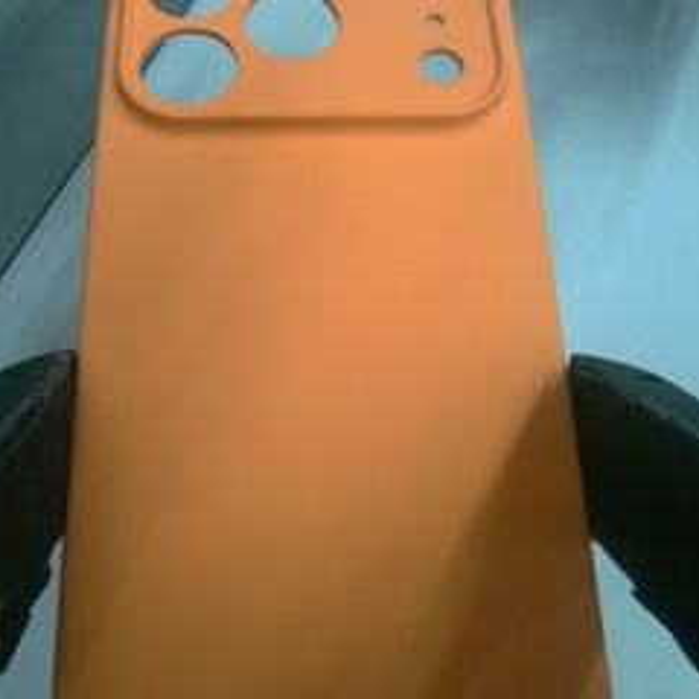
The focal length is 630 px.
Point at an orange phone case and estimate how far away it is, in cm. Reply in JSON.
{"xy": [330, 543], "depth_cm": 8.0}
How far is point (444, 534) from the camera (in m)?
0.081
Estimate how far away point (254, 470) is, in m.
0.083
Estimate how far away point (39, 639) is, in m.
0.127
